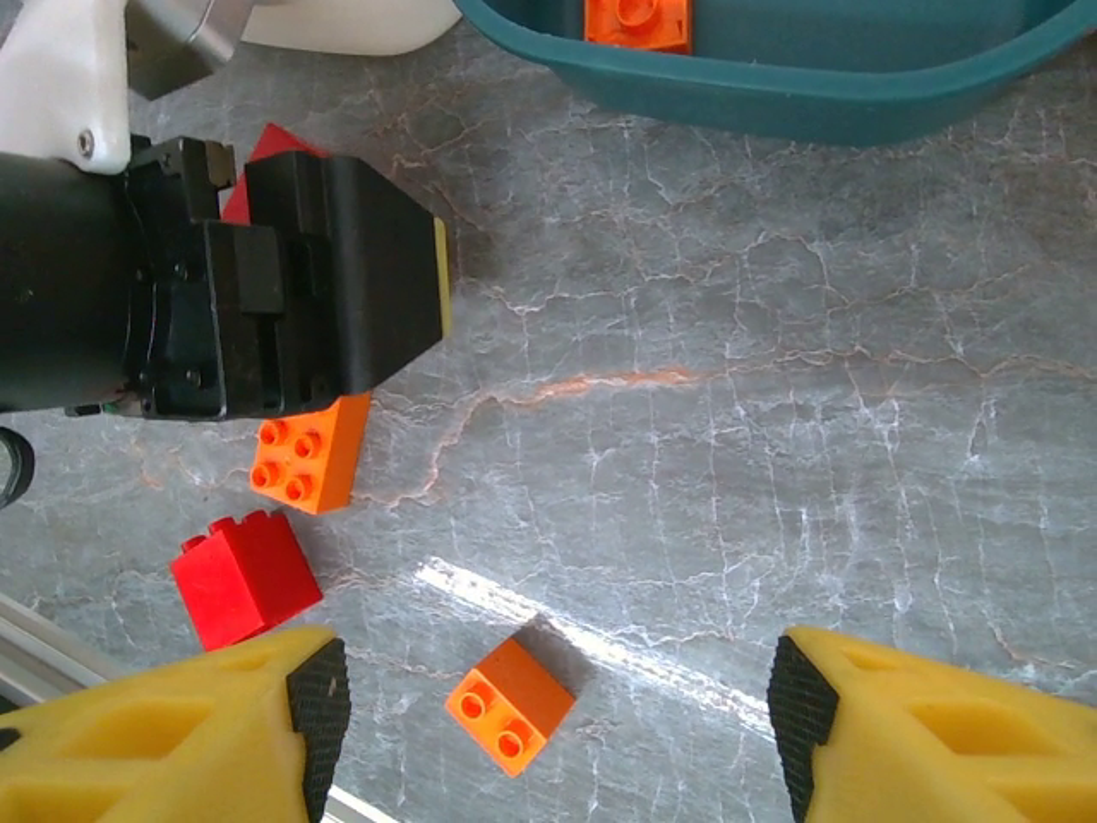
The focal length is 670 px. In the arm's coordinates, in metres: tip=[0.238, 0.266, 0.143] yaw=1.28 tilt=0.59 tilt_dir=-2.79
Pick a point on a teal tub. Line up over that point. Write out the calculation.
Teal tub: pixel (763, 69)
Where the gripper would land: (707, 518)
Offset right in the image ~ 0.024 m
Offset up in the image ~ 0.106 m
Image right, in the arm's axes = (cos(yaw), sin(yaw)) = (cos(1.28), sin(1.28)) = (0.287, 0.958)
Image up, in the arm's axes = (-sin(yaw), cos(yaw)) = (-0.958, 0.287)
Move = offset right * image right + offset up * image up = 0.024 * (0.287, 0.958) + 0.106 * (-0.958, 0.287) = (-0.095, 0.053) m
Target = tip + move = (0.238, 0.266) + (-0.095, 0.053) = (0.143, 0.319) m
Length of the move = sqrt((-0.095)**2 + 0.053**2) = 0.109 m
Lined up before moving (within 0.02 m)? 0.109 >= 0.02, so no
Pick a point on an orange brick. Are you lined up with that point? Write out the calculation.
Orange brick: pixel (508, 702)
Where the gripper would land: (707, 518)
Offset right in the image ~ -0.056 m
Offset up in the image ~ -0.054 m
Image right, in the arm's axes = (cos(yaw), sin(yaw)) = (cos(1.28), sin(1.28)) = (0.287, 0.958)
Image up, in the arm's axes = (-sin(yaw), cos(yaw)) = (-0.958, 0.287)
Move = offset right * image right + offset up * image up = -0.056 * (0.287, 0.958) + (-0.054) * (-0.958, 0.287) = (0.036, -0.069) m
Target = tip + move = (0.238, 0.266) + (0.036, -0.069) = (0.274, 0.197) m
Length of the move = sqrt(0.036**2 + (-0.069)**2) = 0.078 m
Lined up (within 0.02 m)? 0.078 >= 0.02, so no
